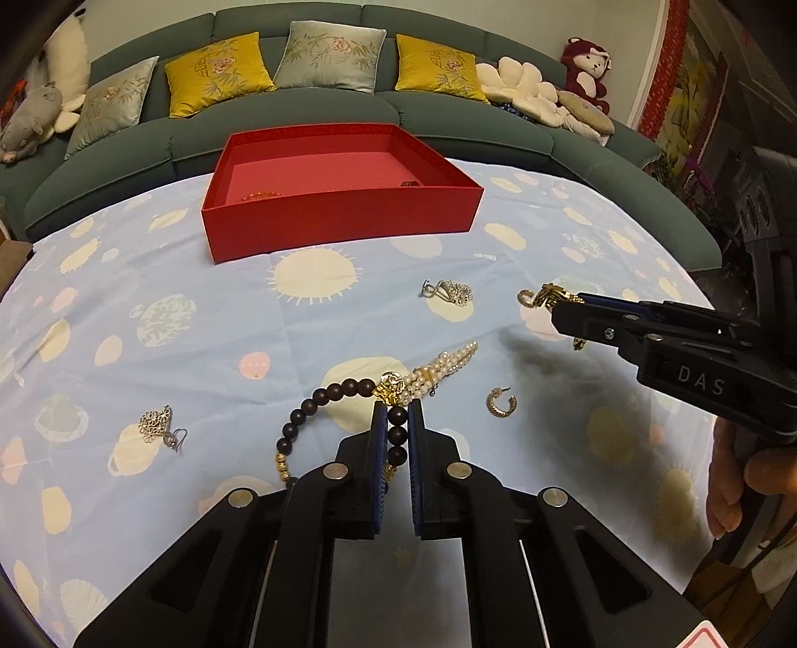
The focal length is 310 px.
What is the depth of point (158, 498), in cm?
10.3
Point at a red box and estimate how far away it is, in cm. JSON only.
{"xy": [344, 210], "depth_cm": 22.3}
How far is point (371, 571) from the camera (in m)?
0.106
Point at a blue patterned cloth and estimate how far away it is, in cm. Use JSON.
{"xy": [150, 279], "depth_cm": 19.1}
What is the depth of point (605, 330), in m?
0.122
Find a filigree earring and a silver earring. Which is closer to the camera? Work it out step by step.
Filigree earring: pixel (160, 424), depth ≈ 12.7 cm
Silver earring: pixel (449, 290), depth ≈ 22.6 cm
Compare the depths: 12.7 < 22.6
Answer: filigree earring
